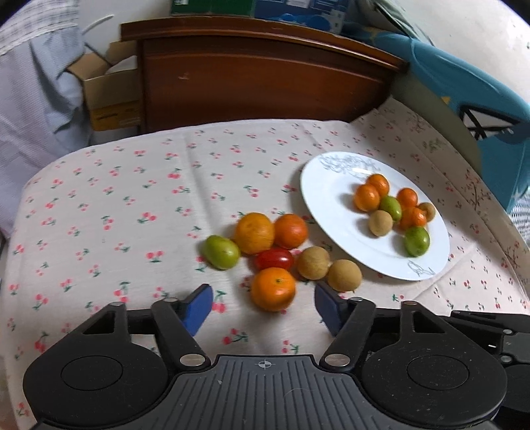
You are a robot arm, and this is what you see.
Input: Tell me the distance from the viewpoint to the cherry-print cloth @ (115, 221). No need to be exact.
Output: 8 inches.
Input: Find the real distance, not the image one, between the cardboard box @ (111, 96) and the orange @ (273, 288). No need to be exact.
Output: 20 inches.
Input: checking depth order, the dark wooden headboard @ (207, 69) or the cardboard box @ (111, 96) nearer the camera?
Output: The dark wooden headboard.
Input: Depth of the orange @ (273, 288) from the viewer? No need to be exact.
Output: 7 inches.
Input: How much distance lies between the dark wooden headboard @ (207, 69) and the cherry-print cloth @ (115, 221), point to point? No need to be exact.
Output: 10 inches.
